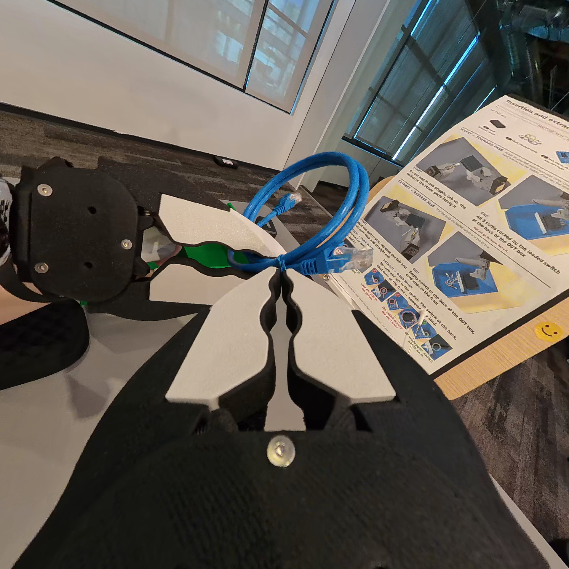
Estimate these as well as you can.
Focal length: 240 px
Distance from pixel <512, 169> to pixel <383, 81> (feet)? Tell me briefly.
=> Looks like 14.4 feet.
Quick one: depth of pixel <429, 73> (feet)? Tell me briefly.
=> Close to 12.7 feet.
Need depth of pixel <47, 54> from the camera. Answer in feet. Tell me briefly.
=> Roughly 5.7 feet.
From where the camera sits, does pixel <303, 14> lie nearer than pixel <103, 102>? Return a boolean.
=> false
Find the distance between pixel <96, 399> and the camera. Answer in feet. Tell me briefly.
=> Estimated at 1.0 feet.
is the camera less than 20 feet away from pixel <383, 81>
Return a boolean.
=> true
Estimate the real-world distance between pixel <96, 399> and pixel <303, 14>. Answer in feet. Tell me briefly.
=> They're about 11.8 feet apart.
